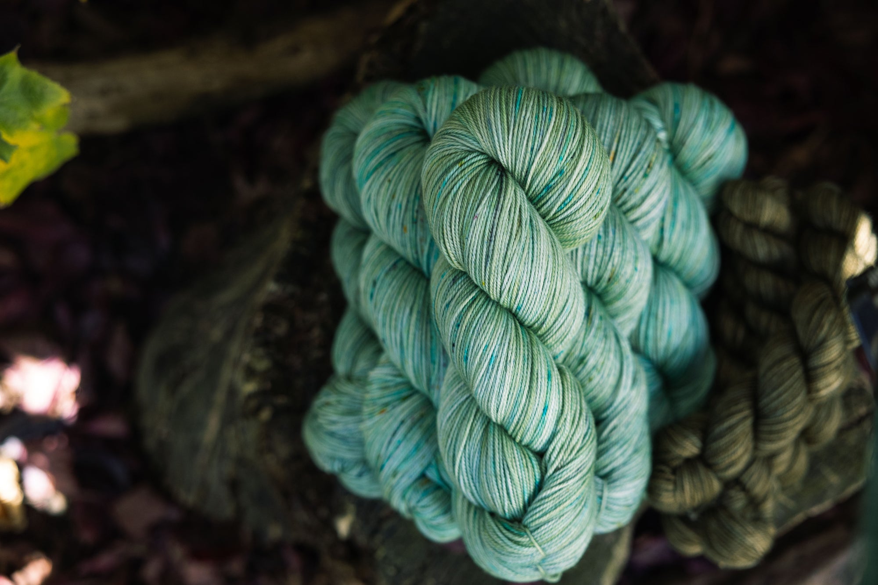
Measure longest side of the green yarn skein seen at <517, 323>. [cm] 24 centimeters
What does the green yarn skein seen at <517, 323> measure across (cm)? 7 centimeters
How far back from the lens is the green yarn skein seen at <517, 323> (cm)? 46 centimeters
